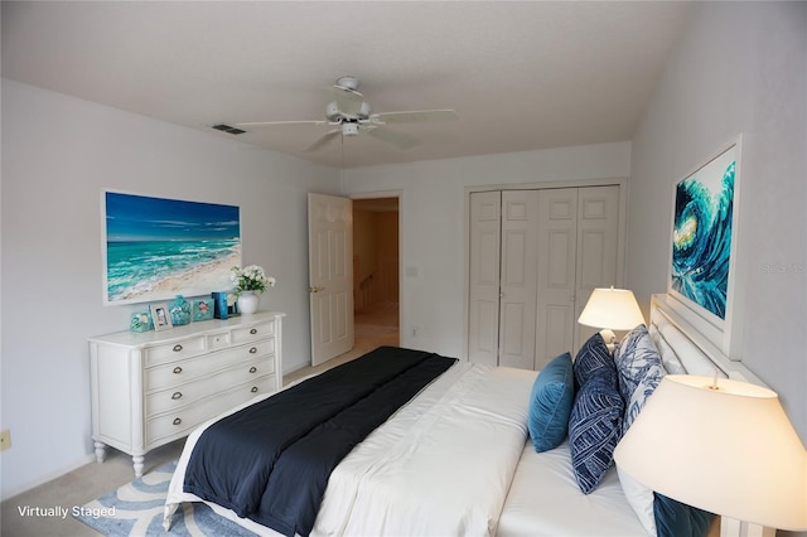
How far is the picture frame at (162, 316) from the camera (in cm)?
303.9
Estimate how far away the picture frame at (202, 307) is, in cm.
336.7
